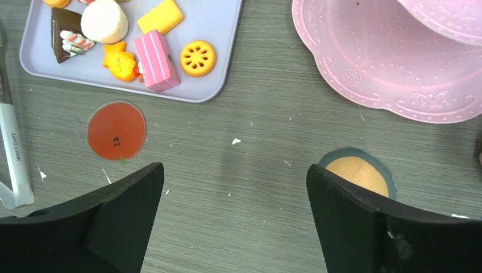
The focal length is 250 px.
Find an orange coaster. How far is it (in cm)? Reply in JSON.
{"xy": [116, 129], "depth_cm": 32.4}
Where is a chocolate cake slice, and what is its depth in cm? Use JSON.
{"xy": [71, 44], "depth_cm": 31.4}
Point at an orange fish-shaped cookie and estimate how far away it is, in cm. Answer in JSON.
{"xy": [119, 62], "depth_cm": 30.9}
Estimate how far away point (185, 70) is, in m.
0.300
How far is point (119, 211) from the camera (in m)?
0.095
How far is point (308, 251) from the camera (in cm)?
26.8
